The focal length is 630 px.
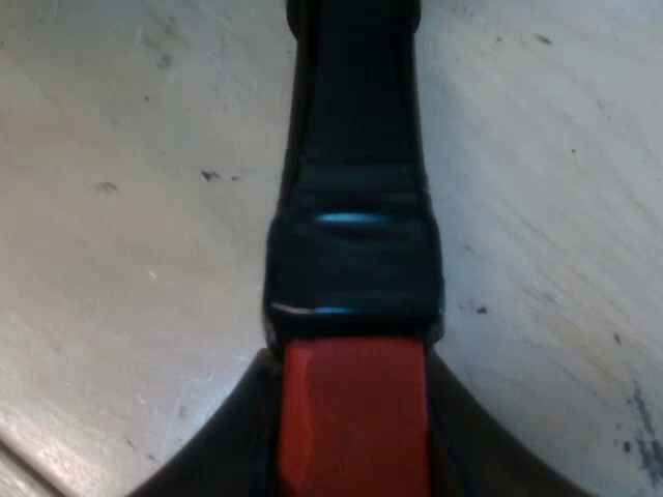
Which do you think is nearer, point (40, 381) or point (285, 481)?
point (285, 481)

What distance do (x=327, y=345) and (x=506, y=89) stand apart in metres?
0.12

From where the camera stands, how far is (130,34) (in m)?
0.18

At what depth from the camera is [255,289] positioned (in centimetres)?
16.1

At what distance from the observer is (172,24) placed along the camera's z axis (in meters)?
0.18

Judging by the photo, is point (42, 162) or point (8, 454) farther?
point (42, 162)

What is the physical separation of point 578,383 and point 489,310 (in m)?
0.03

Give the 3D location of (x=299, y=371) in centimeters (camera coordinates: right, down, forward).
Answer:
(-0.6, 1.6, 8.9)

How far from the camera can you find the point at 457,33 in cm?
18.8

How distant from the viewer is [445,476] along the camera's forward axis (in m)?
0.07

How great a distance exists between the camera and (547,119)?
18.1 cm

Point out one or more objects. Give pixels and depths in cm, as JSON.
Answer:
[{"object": "black handle", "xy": [354, 155], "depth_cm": 10.0}]

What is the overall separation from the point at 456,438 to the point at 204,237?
0.10m

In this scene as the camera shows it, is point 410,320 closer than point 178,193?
Yes

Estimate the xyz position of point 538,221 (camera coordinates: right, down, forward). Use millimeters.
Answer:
(53, -10, 172)

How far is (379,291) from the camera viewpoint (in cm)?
9.1

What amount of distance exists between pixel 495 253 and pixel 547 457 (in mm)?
52

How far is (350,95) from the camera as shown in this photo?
105 millimetres
